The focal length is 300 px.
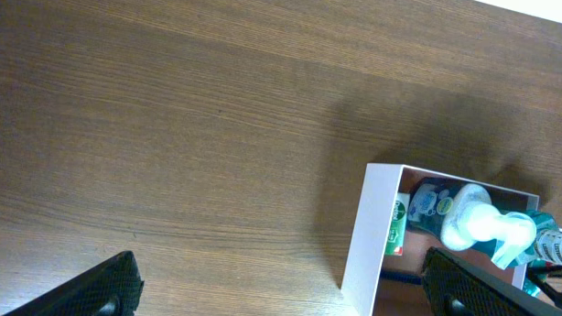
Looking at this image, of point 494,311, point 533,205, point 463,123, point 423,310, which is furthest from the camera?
point 463,123

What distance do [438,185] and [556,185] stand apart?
9.90 inches

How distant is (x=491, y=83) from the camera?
1.493 feet

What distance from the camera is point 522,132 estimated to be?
1.516 feet

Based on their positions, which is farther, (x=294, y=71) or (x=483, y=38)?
(x=483, y=38)

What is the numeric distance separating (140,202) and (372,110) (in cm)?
34.3

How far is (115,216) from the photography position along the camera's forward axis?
1.254 ft

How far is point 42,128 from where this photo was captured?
0.371 meters

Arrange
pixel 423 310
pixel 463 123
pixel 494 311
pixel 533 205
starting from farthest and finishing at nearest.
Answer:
pixel 463 123 → pixel 423 310 → pixel 533 205 → pixel 494 311

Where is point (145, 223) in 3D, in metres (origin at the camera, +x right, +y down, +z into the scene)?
(-0.176, 0.084, 0.387)

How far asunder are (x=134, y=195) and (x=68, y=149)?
3.87 inches

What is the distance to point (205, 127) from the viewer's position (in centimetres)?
39.8

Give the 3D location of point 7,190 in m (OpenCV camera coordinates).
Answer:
(-0.335, 0.040, 0.366)

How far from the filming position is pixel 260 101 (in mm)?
407

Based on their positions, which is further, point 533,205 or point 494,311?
point 533,205

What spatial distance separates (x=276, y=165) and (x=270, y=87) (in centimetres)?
10.7

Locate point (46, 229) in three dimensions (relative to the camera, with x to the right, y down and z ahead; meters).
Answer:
(-0.293, 0.089, 0.371)

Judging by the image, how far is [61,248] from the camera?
37.4 cm

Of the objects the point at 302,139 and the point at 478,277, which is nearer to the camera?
the point at 478,277

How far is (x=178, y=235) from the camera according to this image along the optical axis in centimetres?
39.2

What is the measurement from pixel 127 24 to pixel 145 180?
0.668 feet

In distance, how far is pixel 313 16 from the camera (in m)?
0.418

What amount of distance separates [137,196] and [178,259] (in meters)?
0.099
